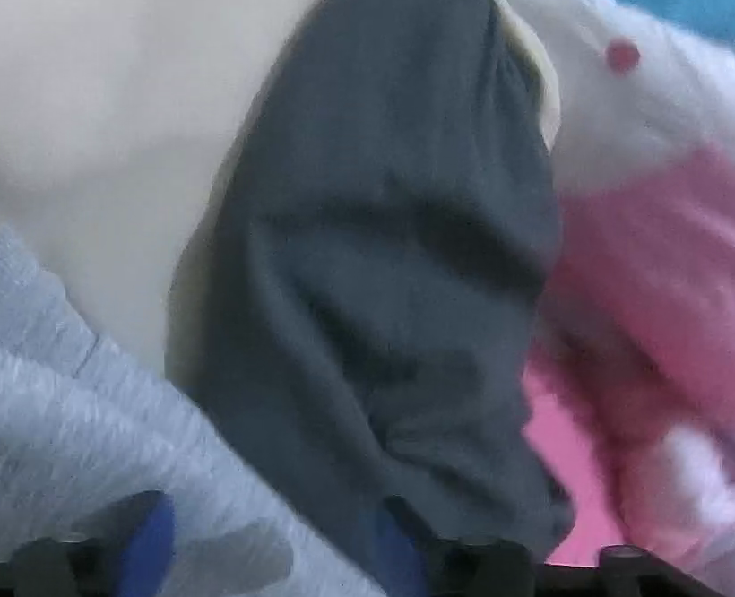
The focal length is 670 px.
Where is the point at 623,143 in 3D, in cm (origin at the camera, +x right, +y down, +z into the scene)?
(15.8, -9.6, 38.6)

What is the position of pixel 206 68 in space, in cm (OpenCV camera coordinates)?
(-4.7, -7.0, 19.1)

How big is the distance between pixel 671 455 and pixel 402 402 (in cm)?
34.0

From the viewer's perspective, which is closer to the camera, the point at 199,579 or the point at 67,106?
the point at 199,579

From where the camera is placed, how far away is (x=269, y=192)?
19.3 cm

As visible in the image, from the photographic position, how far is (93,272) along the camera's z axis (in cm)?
18.8

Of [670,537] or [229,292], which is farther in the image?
[670,537]

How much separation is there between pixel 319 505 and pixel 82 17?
16.6 cm

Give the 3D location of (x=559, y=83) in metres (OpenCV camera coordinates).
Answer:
(0.119, -0.130, 0.385)

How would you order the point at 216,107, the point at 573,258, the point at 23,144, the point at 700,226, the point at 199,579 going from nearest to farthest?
1. the point at 199,579
2. the point at 23,144
3. the point at 216,107
4. the point at 700,226
5. the point at 573,258

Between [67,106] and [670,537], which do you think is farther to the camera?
[670,537]

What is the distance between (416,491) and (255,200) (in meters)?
0.111

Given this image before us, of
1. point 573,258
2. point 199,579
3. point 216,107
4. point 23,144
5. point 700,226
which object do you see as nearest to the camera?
point 199,579

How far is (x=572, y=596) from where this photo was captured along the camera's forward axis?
0.089 m

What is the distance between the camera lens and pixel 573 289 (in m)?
0.490

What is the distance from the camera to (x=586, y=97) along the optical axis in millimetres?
383

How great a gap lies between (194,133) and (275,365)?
0.074 meters

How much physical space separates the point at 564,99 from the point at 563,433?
23.9 centimetres

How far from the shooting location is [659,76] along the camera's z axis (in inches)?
14.29

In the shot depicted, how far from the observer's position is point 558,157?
409mm

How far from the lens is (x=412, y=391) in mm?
226

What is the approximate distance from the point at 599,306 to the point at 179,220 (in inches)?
14.53

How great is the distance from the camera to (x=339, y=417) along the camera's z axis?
0.206m
